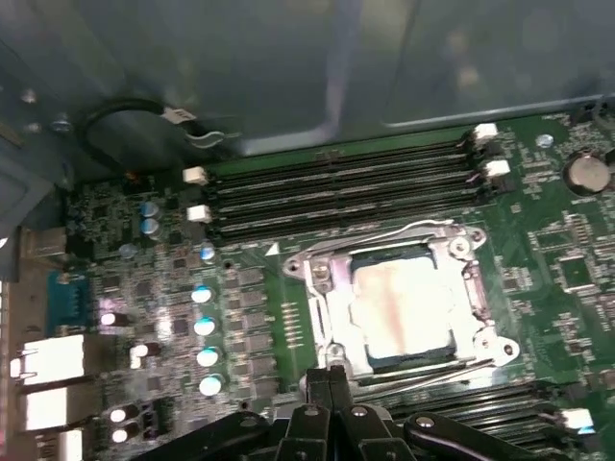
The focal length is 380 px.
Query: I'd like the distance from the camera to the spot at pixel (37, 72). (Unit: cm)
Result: 12.8 centimetres
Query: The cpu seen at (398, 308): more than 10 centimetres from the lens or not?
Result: yes
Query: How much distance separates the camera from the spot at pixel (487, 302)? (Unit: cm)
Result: 18.5 centimetres
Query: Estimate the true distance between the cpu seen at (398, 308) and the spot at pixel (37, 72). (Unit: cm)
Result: 16.9 centimetres
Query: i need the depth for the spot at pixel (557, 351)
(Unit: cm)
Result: 18.0 centimetres
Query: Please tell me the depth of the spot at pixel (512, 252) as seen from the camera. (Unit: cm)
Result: 19.2 centimetres
